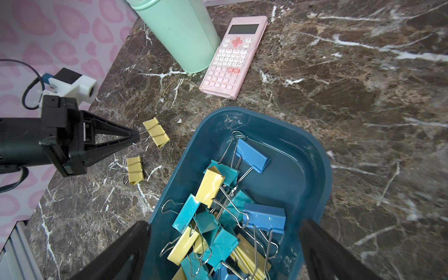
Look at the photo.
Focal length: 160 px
Accounting for perspective, the smaller of the calculator and the yellow clip located at (213, 179) is the yellow clip.
the on-screen vertical direction for getting the yellow clip located at (213, 179) to the calculator is up
Sliding the teal binder clip located at (190, 207) over to the calculator would move it in the image in this vertical direction: up.
